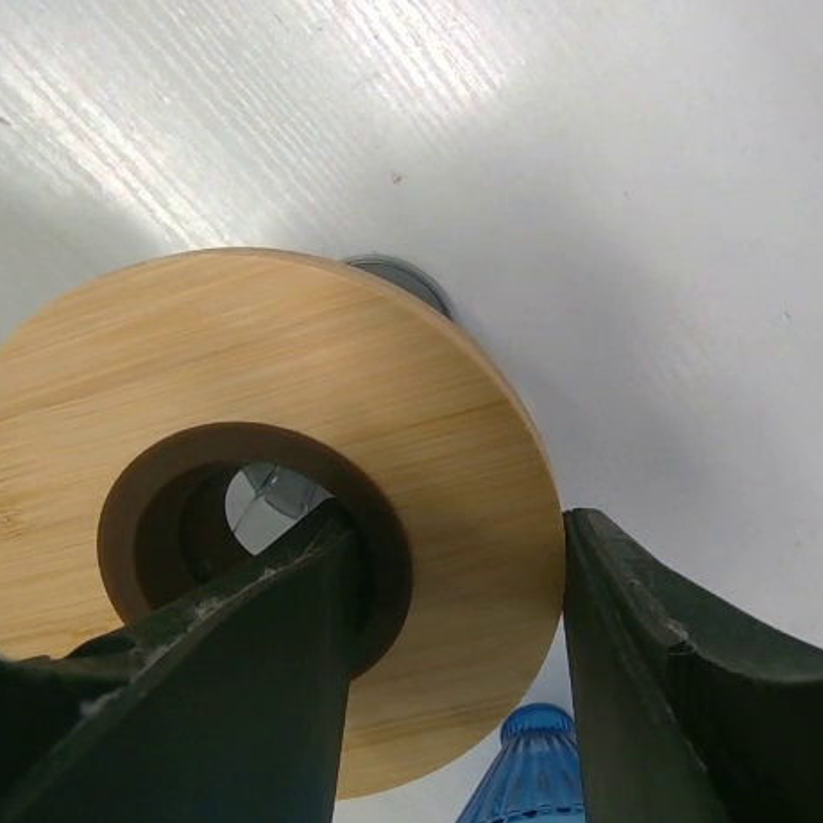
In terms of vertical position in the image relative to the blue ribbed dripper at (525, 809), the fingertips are further up.
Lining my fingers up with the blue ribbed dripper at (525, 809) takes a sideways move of 17 mm right.
